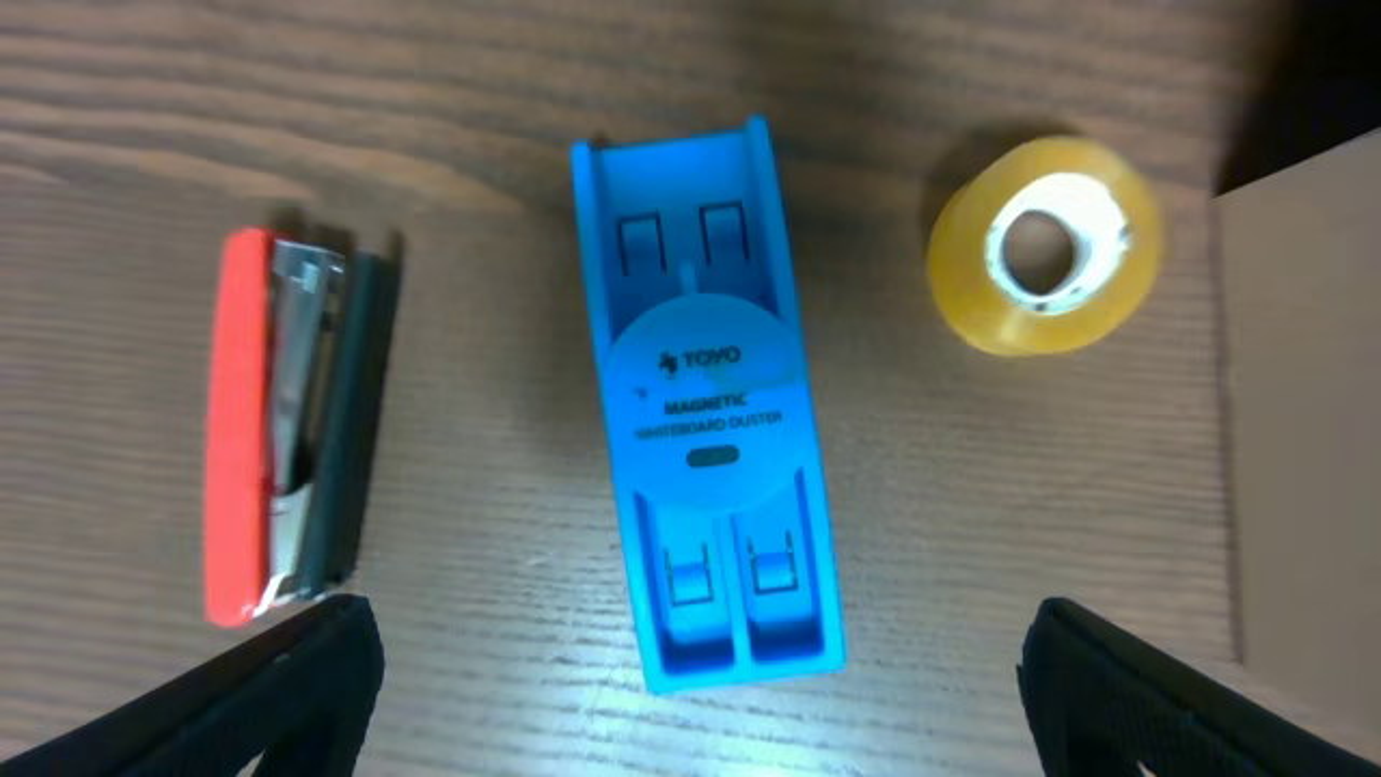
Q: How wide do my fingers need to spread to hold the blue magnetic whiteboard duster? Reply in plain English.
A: roughly 4.9 centimetres
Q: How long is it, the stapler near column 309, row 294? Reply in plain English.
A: I make the stapler near column 309, row 294 about 9.7 centimetres.
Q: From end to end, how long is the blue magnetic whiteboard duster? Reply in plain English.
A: 14.3 centimetres end to end.
